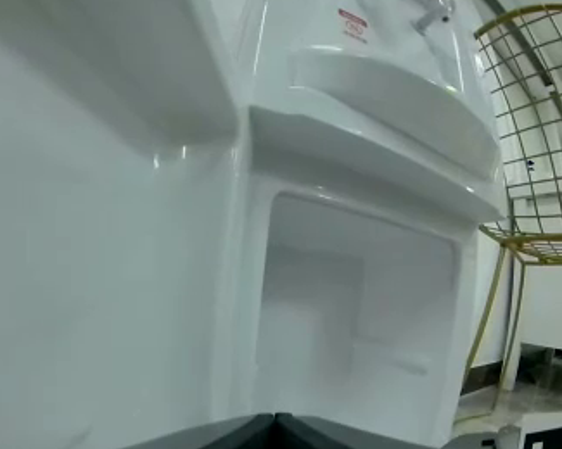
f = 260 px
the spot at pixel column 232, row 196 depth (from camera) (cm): 13.8
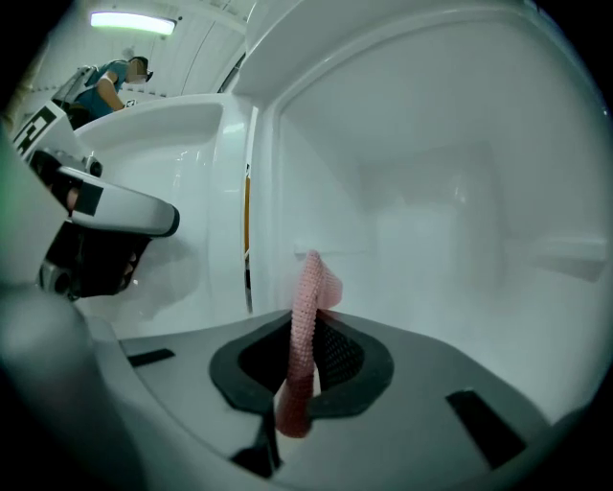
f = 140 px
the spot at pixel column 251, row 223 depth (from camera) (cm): 12.9
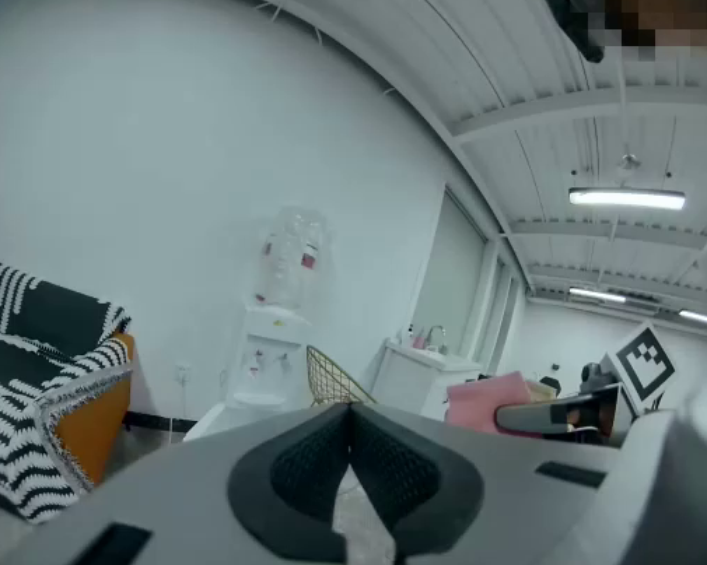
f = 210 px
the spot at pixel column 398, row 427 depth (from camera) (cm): 7.6
